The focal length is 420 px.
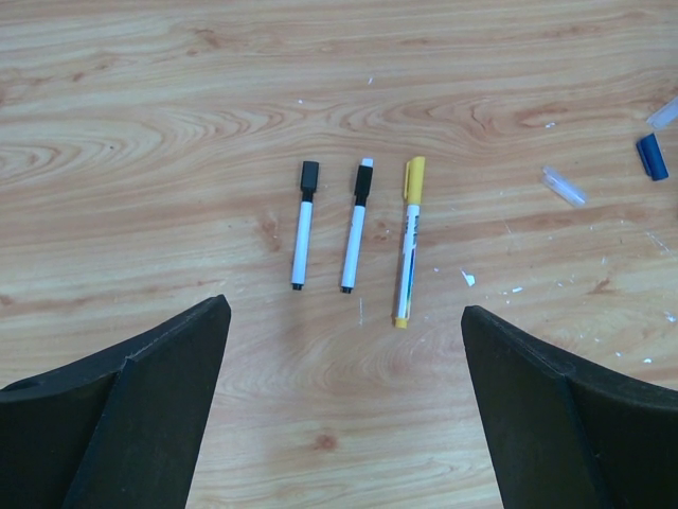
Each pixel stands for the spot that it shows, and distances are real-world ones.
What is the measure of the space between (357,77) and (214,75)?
4.86 inches

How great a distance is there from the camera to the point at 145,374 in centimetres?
9.1

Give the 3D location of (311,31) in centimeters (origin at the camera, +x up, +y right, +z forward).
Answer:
(20.2, -3.0, 36.5)

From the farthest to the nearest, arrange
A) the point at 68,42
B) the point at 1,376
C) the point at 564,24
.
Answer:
the point at 564,24
the point at 68,42
the point at 1,376

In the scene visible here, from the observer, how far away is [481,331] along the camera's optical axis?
12.5 centimetres

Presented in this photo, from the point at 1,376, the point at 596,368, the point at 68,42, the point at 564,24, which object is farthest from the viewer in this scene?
the point at 564,24

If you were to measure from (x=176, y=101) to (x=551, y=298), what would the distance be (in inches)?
14.08

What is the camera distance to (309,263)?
336 millimetres

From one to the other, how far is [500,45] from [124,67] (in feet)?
1.09

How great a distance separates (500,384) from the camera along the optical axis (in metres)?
0.11

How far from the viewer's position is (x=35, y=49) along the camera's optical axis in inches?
13.64

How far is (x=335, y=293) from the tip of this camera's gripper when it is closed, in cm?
18.6

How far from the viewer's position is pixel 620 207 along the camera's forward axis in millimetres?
361

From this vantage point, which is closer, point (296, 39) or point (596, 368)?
point (596, 368)

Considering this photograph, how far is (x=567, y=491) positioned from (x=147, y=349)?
9.3 cm

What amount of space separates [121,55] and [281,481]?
14.74 inches

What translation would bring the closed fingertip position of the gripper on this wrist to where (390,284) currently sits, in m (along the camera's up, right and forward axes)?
(-0.003, 0.037, 0.189)

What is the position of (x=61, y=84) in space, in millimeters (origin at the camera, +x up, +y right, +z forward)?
(146, -239, 344)

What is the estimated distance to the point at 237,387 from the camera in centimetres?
32.0

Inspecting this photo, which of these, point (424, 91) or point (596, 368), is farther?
point (424, 91)

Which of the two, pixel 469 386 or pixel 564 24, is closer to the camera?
pixel 469 386

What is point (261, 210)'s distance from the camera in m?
0.34

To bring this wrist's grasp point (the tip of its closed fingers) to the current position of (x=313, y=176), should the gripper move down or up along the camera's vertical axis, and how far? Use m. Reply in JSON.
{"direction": "up", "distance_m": 0.084}

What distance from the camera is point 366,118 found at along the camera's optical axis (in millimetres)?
357

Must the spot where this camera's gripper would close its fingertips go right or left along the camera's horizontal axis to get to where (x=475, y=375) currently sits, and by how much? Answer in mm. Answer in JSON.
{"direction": "right", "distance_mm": 42}

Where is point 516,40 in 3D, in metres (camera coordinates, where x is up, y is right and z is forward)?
(0.200, 0.157, 0.377)

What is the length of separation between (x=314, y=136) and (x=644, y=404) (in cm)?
32.5
